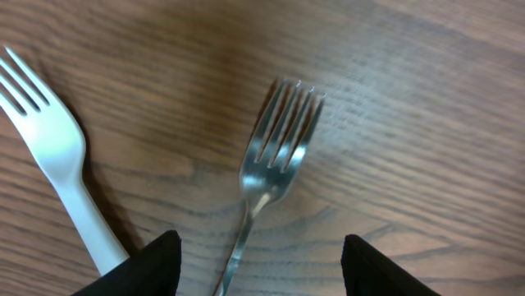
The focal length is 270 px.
Tell me how the hand must move, in its own frame, to be at the fork at (x=41, y=117).
=> 9.9cm to the left, 3.3cm up and 4.2cm forward.
